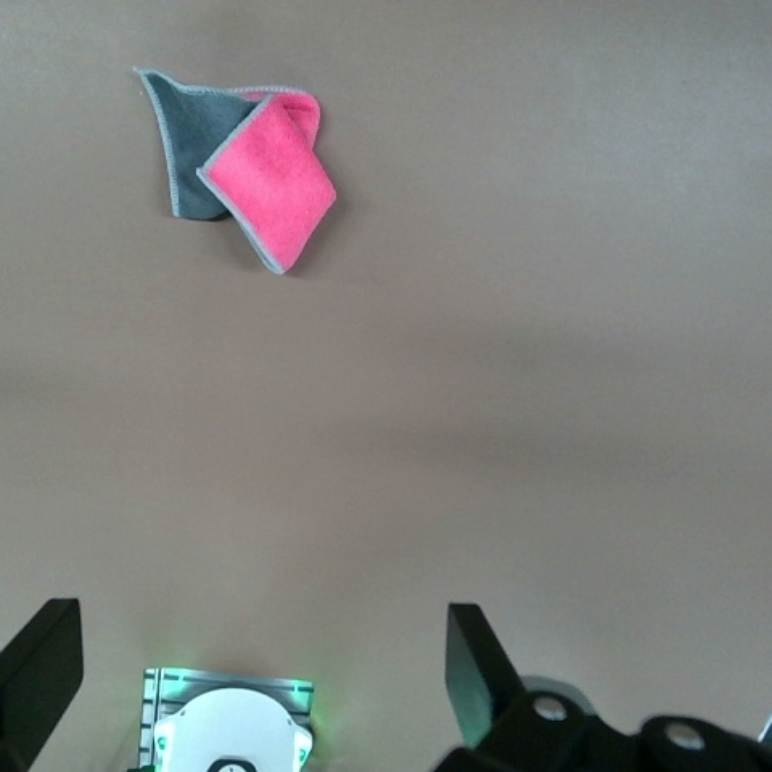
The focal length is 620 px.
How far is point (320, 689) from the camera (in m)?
0.717
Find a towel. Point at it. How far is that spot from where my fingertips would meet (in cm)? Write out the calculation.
Where the fingertips would meet: at (270, 615), depth: about 16.4 cm
Towel: at (240, 160), depth: about 49.2 cm
Forward = object depth - fingertip depth = 49.2 - 16.4 = 32.8 cm
Right of the fingertips: about -4.5 cm
Down from the fingertips: about -24.1 cm
Distance = sqrt(forward^2 + right^2 + down^2) = sqrt(32.8^2 + (-4.5)^2 + (-24.1)^2) = 40.9 cm
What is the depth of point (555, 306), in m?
0.567
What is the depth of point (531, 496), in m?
0.634
